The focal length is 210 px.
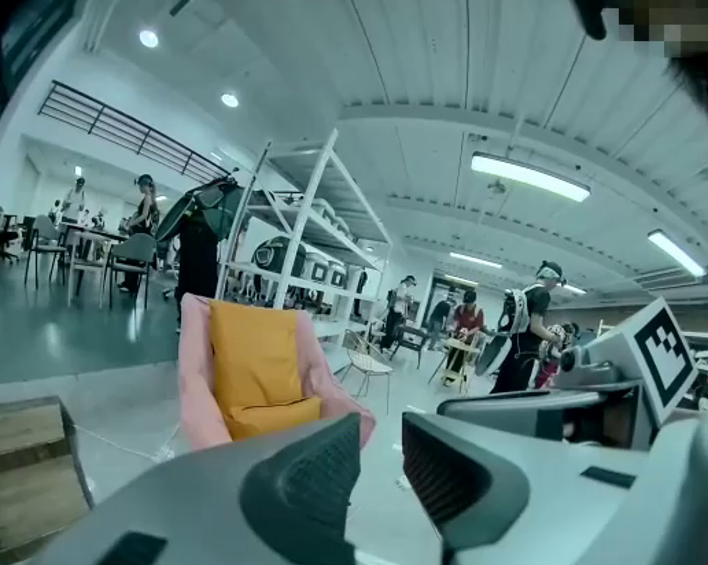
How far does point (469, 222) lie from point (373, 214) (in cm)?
201.8

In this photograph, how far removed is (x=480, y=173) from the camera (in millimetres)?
2121

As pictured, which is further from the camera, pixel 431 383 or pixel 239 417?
pixel 431 383

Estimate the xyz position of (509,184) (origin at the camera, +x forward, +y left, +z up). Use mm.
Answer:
(2060, -1851, 1272)

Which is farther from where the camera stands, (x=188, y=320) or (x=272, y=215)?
(x=272, y=215)

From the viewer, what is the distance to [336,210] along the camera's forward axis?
224.1 centimetres

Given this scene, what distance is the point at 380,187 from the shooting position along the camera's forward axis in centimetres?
333.2

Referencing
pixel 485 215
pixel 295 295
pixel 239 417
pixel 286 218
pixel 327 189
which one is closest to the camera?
pixel 239 417

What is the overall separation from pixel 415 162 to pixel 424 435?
295.2cm

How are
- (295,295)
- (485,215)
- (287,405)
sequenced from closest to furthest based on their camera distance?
(287,405), (295,295), (485,215)

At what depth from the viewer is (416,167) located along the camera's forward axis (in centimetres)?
255.3

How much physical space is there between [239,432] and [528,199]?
3.444 metres

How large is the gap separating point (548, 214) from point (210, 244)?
391.4cm

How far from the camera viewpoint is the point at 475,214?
2987 millimetres

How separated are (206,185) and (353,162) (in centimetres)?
191.1

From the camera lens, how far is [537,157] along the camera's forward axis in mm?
1422

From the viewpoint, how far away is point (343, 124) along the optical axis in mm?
2016

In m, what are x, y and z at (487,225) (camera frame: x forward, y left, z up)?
(2.902, -2.092, 0.967)

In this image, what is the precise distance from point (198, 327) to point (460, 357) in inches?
117.98

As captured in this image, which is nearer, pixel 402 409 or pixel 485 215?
pixel 402 409

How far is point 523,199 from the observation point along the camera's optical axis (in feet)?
7.147

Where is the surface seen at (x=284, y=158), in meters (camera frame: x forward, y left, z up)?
(1.410, 0.510, 0.908)

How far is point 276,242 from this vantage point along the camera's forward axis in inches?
51.71
